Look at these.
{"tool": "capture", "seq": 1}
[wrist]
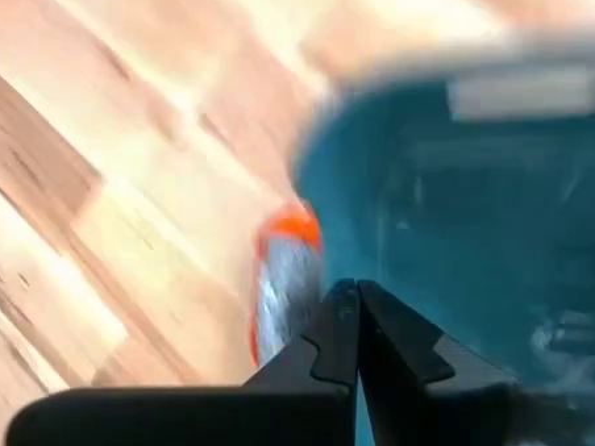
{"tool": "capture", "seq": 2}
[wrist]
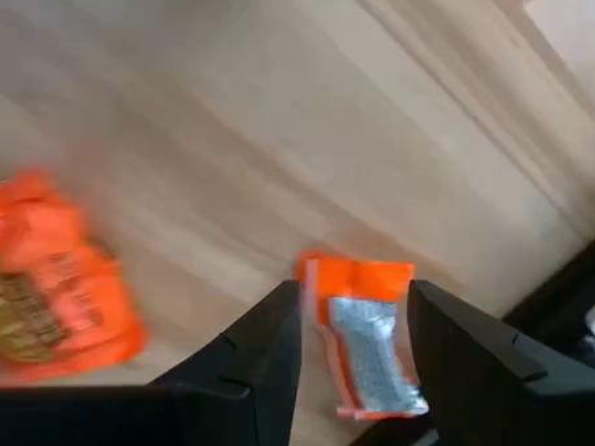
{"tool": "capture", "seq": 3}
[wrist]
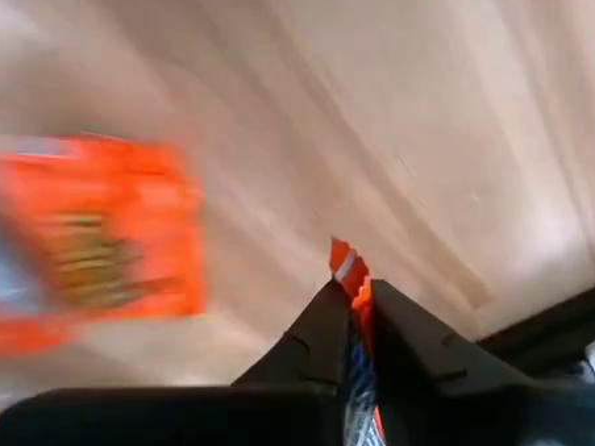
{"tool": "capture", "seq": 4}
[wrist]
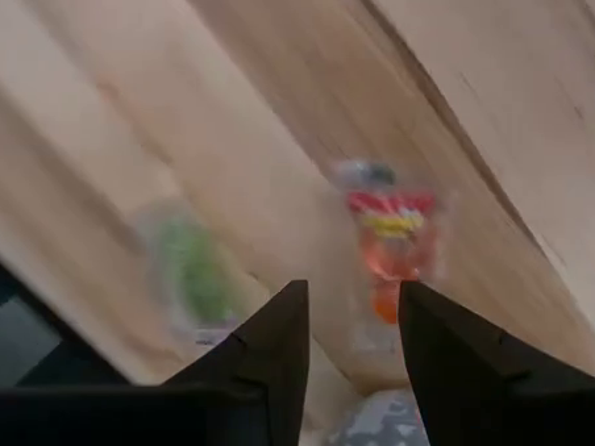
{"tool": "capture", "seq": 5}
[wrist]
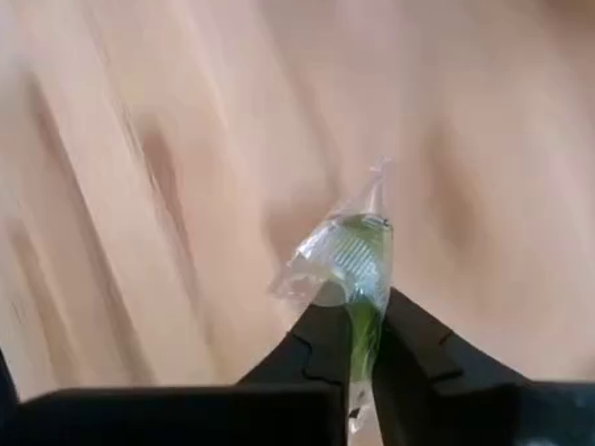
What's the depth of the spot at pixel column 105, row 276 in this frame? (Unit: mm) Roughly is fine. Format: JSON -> {"estimate_mm": 217}
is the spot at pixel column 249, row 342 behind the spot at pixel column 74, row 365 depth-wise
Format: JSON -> {"estimate": false}
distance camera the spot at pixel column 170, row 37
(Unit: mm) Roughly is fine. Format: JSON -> {"estimate_mm": 192}
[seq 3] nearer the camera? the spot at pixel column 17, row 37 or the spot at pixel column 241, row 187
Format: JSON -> {"estimate": "spot at pixel column 17, row 37"}
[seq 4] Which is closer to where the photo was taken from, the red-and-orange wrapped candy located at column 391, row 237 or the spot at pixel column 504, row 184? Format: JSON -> {"estimate": "spot at pixel column 504, row 184"}
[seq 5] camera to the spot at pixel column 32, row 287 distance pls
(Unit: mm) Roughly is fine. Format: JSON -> {"estimate_mm": 232}
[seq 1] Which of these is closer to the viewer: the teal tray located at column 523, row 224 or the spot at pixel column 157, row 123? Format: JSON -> {"estimate": "teal tray located at column 523, row 224"}
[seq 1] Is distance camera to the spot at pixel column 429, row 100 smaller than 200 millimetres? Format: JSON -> {"estimate": true}
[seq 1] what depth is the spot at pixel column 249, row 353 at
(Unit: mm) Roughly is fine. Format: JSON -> {"estimate_mm": 168}
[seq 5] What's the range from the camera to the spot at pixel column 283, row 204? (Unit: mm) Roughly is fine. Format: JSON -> {"estimate_mm": 183}
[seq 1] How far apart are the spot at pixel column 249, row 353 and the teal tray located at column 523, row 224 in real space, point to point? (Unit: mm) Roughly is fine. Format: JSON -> {"estimate_mm": 110}
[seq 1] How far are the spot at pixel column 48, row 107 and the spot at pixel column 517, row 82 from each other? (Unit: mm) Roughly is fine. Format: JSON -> {"estimate_mm": 192}
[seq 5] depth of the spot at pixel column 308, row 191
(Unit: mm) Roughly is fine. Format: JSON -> {"estimate_mm": 179}
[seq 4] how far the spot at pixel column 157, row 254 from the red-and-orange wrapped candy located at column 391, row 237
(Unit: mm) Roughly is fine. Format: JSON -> {"estimate_mm": 102}
